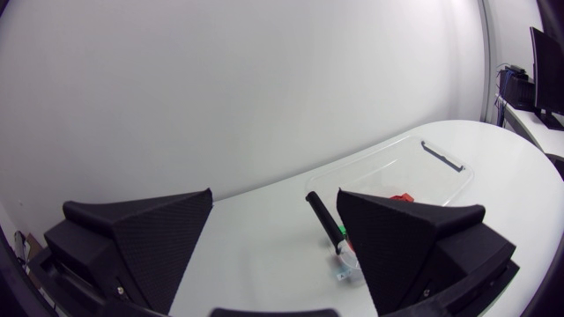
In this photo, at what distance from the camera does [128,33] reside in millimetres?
375

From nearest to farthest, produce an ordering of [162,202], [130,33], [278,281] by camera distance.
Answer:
[162,202] → [278,281] → [130,33]

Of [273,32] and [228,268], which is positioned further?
[273,32]

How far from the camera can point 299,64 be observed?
0.52 m

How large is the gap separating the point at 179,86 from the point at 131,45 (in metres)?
0.20

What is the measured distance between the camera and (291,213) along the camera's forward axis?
0.51 metres

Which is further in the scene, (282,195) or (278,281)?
(282,195)

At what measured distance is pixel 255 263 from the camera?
394 mm

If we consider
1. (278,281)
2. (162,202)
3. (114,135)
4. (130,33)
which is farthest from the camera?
(114,135)

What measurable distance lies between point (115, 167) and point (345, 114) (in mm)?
796

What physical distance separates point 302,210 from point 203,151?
330 mm

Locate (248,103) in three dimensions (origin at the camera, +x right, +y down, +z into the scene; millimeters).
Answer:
(-70, -110, 537)

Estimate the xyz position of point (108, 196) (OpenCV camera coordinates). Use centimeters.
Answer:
(-62.6, 20.2, 54.7)

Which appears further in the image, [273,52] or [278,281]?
[273,52]

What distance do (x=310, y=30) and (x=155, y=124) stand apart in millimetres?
512

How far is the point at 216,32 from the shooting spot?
0.44m

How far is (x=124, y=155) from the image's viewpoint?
50.9 cm

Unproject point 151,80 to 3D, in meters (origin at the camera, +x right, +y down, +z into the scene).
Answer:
(-0.332, -0.171, 0.449)

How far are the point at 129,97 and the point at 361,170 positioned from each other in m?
0.61

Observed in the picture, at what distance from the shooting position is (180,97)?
488mm

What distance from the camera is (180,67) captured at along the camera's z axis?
456 millimetres

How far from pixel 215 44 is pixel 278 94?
0.22 m

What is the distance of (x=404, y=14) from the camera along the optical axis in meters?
0.50
